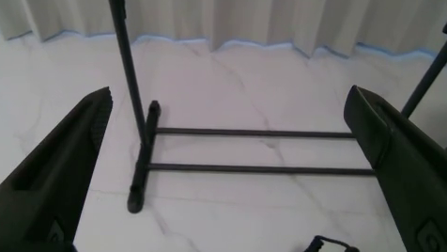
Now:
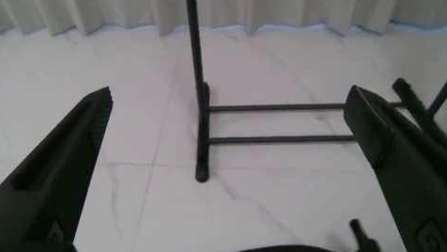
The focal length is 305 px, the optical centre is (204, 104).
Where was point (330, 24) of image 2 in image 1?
[296, 44]
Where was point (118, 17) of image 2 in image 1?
[77, 23]
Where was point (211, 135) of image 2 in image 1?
[153, 160]
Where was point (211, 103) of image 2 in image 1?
[160, 124]
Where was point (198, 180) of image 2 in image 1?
[130, 210]
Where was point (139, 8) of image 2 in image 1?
[99, 16]
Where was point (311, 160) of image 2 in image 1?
[254, 193]
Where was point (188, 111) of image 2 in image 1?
[134, 131]
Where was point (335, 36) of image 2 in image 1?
[301, 56]
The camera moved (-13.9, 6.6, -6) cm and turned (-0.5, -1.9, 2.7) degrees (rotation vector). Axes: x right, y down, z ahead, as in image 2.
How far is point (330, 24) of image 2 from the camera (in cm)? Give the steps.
In image 1: (296, 44)
Lens distortion: small
Without the rotation = (296, 44) rotated by (0.5, 1.9, -2.7) degrees = (304, 36)
Disparity in x = 304 - 330 = -26 px
Pixels from centre = 304 - 204 = 100 px
Depth = (focal length * move right - pixels from centre * move ahead) / disparity = (305 * (-13.9) - 100 * (-6)) / (-26) = (-4239.5 - (-600)) / (-26) = -3639.5 / (-26) = 140.0 cm
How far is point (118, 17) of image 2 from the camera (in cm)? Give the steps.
In image 1: (77, 23)
Lens distortion: small
Without the rotation = (77, 23) rotated by (0.5, 1.9, -2.7) degrees = (85, 27)
Disparity in x = 85 - 118 = -33 px
Pixels from centre = 85 - 204 = -119 px
Depth = (focal length * move right - pixels from centre * move ahead) / disparity = (305 * (-13.9) - (-119) * (-6)) / (-33) = (-4239.5 - 714) / (-33) = -4953.5 / (-33) = 150.1 cm
